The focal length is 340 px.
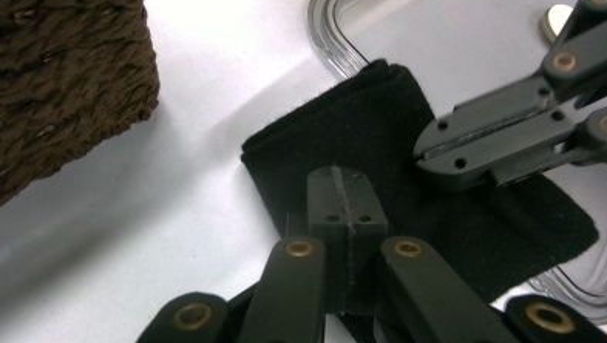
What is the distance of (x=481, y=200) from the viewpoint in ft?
0.34

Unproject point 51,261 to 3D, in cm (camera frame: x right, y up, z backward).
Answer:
(-7.5, -2.7, -9.9)

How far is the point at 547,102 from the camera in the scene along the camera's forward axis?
0.296 feet

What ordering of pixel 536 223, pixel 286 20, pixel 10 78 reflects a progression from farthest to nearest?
pixel 286 20, pixel 536 223, pixel 10 78

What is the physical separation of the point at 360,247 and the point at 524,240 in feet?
0.21

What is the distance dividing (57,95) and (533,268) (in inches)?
5.39

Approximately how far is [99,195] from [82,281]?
1.06 inches

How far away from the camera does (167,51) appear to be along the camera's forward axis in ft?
0.43

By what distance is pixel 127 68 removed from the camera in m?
0.10

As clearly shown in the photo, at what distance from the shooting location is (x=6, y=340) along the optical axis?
0.297ft

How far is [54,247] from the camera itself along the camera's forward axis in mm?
100

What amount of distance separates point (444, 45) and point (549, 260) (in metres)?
0.12

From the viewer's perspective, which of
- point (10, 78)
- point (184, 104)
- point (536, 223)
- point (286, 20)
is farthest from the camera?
point (286, 20)

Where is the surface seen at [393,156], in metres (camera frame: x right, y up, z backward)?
(0.029, 0.005, -0.109)

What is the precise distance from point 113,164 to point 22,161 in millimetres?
25

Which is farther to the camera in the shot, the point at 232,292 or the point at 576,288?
the point at 576,288

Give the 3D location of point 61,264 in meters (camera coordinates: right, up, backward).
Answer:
(-0.073, -0.028, -0.099)

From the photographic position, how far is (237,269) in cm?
11.4

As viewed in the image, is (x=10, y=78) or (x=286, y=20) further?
(x=286, y=20)

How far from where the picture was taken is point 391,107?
11.0 cm

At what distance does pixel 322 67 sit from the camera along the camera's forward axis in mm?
150

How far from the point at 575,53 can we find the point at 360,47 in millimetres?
86

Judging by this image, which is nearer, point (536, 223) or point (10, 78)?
point (10, 78)
